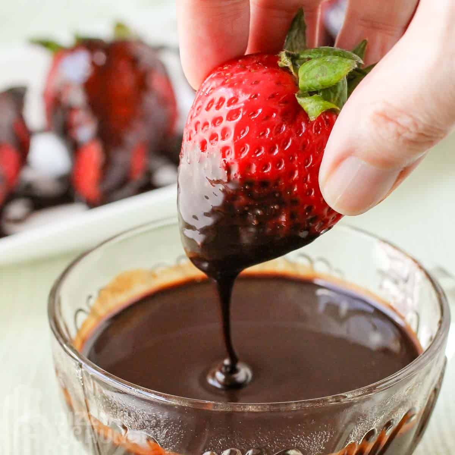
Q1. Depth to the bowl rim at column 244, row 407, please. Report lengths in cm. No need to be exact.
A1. 23 centimeters

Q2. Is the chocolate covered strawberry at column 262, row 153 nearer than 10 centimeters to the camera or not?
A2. no

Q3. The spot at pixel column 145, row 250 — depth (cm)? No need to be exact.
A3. 32 centimeters

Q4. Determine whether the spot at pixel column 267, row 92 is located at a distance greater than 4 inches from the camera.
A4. yes

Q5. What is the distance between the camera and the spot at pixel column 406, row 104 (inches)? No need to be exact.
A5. 8 inches

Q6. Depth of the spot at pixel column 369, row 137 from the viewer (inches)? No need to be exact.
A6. 8 inches

